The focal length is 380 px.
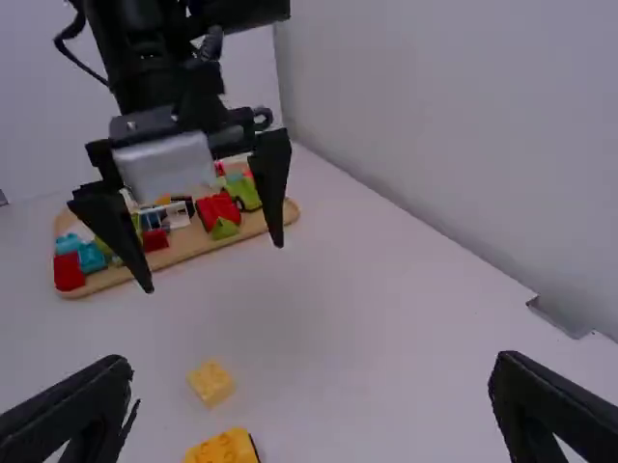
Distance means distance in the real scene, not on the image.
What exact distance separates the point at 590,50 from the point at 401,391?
0.378 meters

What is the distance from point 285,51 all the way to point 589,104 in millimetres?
678

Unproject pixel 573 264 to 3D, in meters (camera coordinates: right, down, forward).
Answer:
(0.309, 0.034, 0.441)

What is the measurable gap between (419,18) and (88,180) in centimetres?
71.9

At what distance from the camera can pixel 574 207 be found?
0.420 metres

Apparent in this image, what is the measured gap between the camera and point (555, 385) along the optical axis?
0.236ft

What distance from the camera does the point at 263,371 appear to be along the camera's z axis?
0.398 metres

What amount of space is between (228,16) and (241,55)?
0.674 meters

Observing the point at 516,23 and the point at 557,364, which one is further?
the point at 516,23

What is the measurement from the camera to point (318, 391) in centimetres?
37.5

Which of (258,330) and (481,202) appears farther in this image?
(481,202)

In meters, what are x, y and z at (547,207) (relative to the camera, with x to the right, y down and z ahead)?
(0.283, -0.034, 0.447)

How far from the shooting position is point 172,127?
0.175 metres

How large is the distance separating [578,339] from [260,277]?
1.261 feet

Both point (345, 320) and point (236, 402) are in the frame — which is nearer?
point (236, 402)

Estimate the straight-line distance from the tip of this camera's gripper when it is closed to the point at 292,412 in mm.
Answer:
296

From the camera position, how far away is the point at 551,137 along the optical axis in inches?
16.44

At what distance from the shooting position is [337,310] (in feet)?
1.524

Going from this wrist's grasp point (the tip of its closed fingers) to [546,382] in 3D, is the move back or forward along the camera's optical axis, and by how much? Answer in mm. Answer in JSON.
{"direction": "back", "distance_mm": 21}

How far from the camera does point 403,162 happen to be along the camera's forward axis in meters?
0.648

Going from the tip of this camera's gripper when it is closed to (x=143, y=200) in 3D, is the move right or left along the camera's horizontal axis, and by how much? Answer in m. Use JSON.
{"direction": "left", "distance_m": 0.081}

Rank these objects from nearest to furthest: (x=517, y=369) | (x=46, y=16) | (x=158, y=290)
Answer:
(x=517, y=369)
(x=158, y=290)
(x=46, y=16)

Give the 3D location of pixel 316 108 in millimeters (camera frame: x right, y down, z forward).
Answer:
(13, -284, 842)

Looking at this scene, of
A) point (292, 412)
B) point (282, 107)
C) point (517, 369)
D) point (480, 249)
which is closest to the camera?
point (517, 369)

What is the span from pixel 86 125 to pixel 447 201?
71.1cm

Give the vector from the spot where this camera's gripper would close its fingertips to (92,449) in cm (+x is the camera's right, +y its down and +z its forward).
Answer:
(-4.8, 1.1, -1.4)

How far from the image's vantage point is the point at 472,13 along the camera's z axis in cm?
45.3
